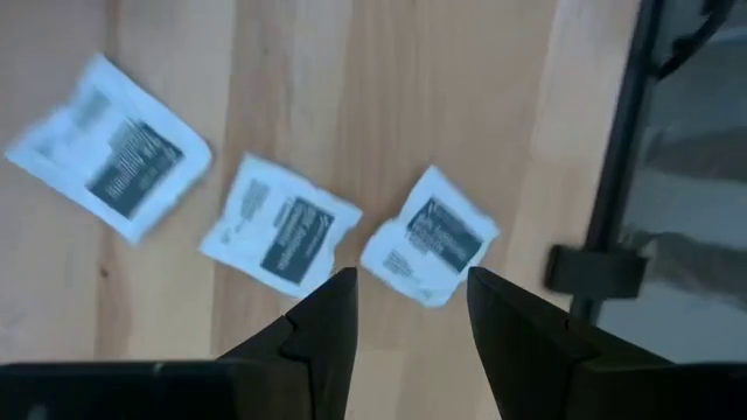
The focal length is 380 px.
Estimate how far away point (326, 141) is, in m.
0.168
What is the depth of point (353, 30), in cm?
16.3
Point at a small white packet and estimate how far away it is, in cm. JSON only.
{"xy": [278, 231], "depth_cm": 16.8}
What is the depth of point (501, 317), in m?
0.082
